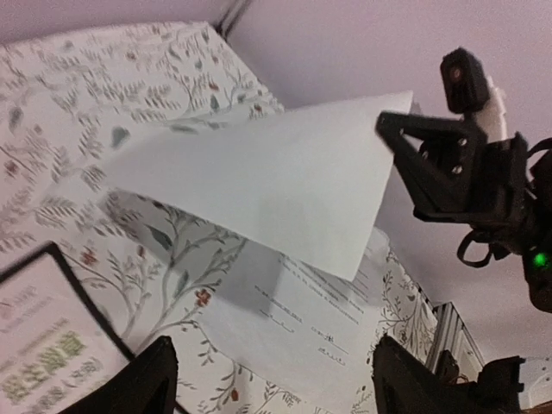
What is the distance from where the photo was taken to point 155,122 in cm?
30.8

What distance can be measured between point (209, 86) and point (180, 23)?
0.544 feet

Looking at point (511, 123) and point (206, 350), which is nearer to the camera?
point (206, 350)

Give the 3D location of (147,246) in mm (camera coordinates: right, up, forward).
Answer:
(-112, -38, 242)

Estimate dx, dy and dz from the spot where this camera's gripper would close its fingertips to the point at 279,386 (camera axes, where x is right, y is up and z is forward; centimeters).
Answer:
(0.6, -12.4, 15.2)

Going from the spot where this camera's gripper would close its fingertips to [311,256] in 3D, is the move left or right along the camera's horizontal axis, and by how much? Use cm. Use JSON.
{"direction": "right", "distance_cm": 2.1}

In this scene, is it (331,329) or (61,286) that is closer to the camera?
(61,286)

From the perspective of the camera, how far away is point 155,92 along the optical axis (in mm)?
328

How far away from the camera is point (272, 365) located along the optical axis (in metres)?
0.253

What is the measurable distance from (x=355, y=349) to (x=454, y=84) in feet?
1.002

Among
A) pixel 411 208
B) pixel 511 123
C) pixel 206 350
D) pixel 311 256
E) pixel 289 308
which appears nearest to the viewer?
pixel 311 256

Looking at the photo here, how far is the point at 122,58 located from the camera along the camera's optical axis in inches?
12.59

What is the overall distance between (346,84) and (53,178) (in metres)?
0.436

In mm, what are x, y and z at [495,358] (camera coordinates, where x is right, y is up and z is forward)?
(514, -360, 480)

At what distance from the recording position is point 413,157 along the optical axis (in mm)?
167

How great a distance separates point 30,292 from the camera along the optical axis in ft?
0.533

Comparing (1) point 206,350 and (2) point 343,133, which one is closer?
(2) point 343,133

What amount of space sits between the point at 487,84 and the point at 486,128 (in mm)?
38

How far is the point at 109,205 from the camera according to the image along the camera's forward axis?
23.7cm

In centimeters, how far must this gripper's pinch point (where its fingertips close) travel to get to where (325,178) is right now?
10.6

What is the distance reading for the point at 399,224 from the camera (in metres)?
0.480

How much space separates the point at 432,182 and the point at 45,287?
0.286m

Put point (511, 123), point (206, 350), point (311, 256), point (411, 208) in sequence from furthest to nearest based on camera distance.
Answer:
point (411, 208), point (511, 123), point (206, 350), point (311, 256)

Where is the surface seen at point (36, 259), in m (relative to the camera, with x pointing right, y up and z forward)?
(-0.187, -0.044, 0.177)

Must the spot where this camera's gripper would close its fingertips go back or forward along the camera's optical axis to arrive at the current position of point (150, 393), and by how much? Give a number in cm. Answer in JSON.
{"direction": "back", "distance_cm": 2.3}

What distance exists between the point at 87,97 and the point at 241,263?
251mm

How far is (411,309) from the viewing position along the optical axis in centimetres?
42.0
